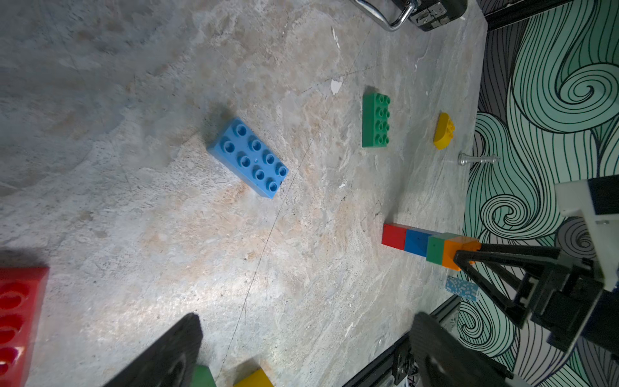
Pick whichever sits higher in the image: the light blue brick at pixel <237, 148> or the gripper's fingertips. The light blue brick at pixel <237, 148>.
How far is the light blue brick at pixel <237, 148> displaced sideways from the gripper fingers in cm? left: 5.4
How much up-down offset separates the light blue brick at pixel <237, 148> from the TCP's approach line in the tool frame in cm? up: 4.3
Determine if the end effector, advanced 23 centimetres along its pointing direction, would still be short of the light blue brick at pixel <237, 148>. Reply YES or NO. NO.
